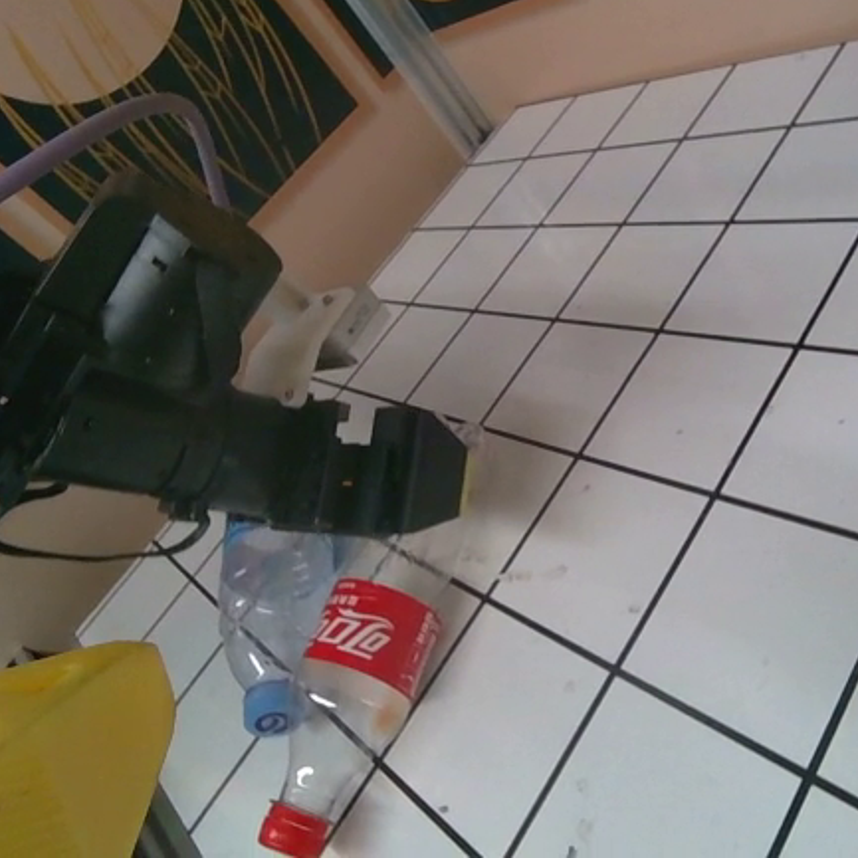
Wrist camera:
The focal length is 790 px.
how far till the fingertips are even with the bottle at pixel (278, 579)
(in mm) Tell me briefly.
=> Close to 306 millimetres.
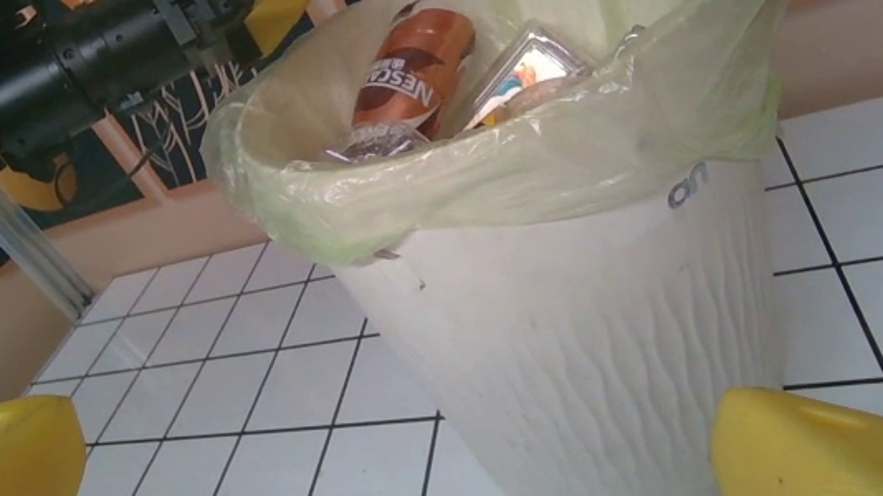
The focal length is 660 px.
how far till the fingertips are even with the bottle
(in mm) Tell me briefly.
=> Close to 315 millimetres.
